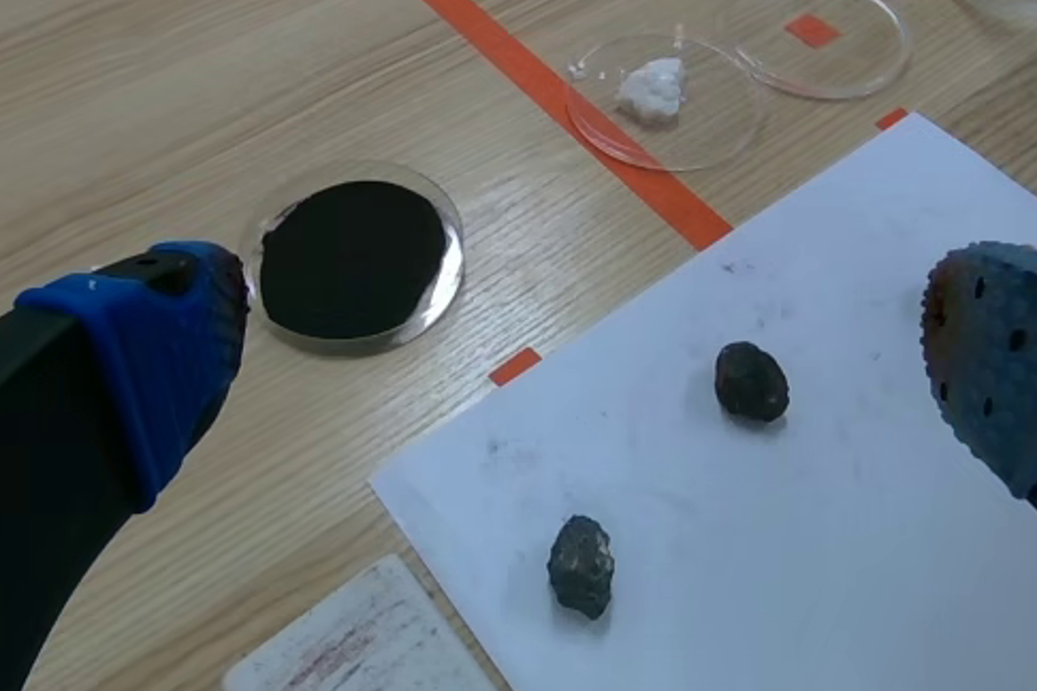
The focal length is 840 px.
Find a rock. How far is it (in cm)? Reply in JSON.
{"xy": [581, 564], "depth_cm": 25.1}
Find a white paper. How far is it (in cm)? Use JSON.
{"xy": [841, 611], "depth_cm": 26.1}
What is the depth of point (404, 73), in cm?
40.5
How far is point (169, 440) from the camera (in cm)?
9.7
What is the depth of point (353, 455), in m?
0.292
